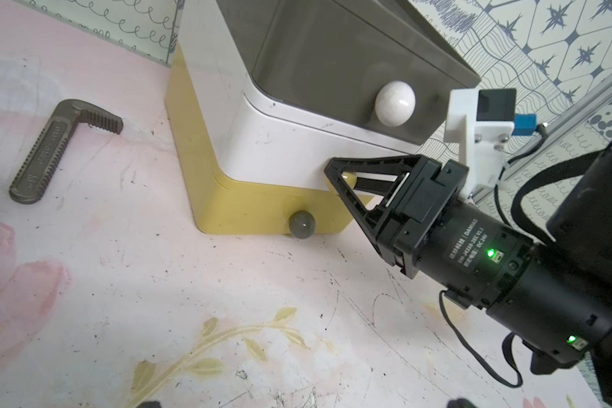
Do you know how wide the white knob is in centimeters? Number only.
2.8

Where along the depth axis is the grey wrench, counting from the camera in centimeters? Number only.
27.8

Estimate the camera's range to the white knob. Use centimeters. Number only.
21.2

